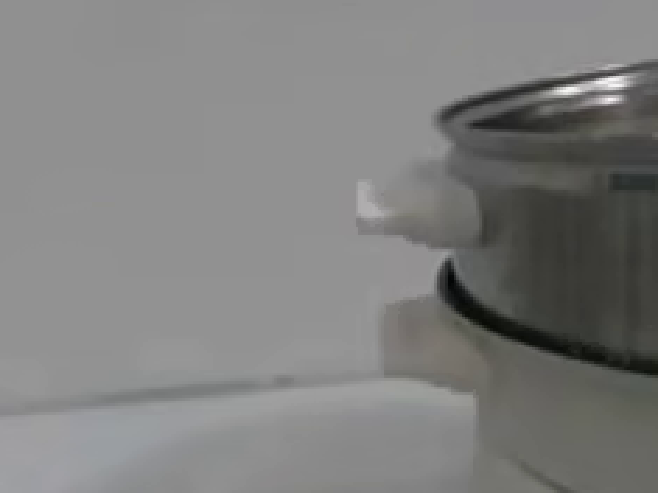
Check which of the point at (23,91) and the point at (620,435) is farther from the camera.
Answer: The point at (23,91)
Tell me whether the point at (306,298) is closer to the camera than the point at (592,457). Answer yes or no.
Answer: No
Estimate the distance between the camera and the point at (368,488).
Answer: 543 mm
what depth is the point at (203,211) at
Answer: 674 mm
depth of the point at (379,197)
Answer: 379 mm
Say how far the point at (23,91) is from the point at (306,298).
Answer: 257 mm
